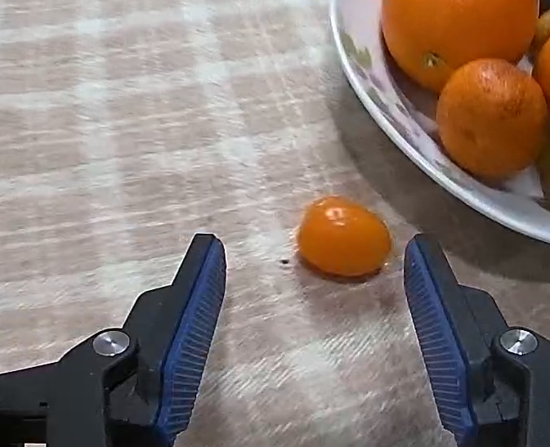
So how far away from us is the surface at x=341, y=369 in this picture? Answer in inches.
Estimated at 5.7 in.
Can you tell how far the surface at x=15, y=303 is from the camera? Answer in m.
It's about 0.141 m away.
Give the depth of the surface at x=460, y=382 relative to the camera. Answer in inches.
I'd estimate 3.0 in.
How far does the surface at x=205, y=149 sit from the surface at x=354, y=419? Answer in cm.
My estimate is 10.3 cm.
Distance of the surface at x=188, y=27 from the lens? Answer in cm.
Close to 20.5 cm.
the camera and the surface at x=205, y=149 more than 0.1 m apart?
Yes
